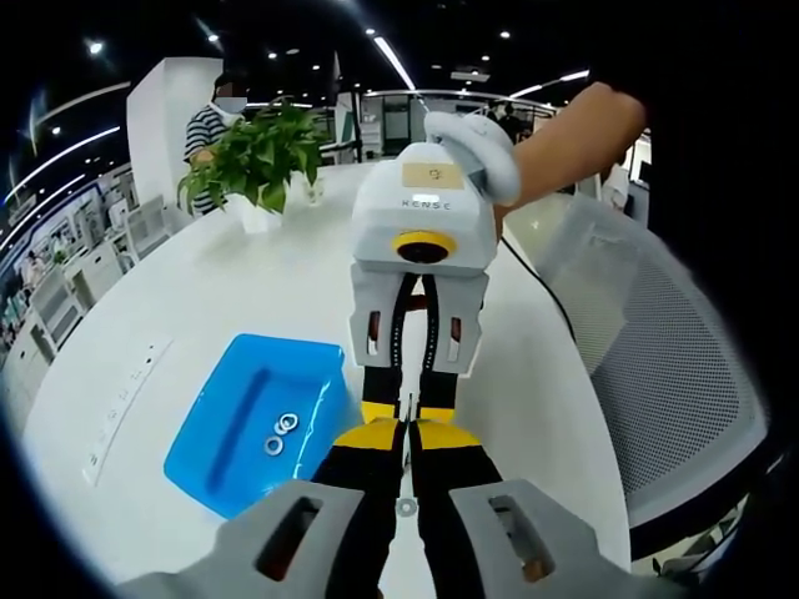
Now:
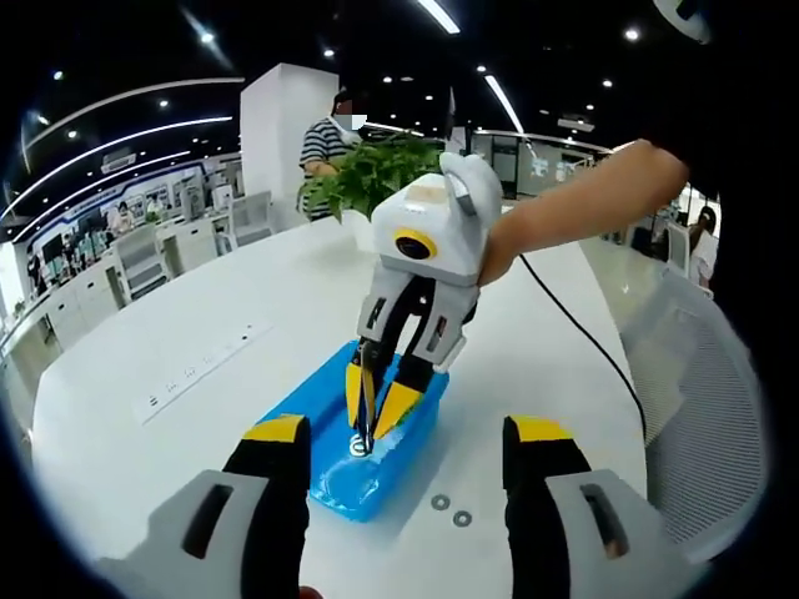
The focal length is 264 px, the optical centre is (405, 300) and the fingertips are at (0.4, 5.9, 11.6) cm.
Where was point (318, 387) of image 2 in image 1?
[218, 392]
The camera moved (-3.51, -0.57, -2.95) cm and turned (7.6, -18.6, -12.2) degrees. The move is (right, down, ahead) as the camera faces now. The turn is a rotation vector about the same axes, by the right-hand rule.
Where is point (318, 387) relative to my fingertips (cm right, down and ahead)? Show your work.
In image 1: (218, 392)
Lens distortion: too large to triangulate
Depth: about 25.3 cm
Right of the camera: about -8.9 cm
Down from the camera: about 9.0 cm
From the fingertips = (right, down, depth) - fingertips = (-8.9, 9.0, 25.3) - (0.4, 5.9, 11.6) = (-9.3, 3.1, 13.7) cm
Would closing now pinch that exact spot? no
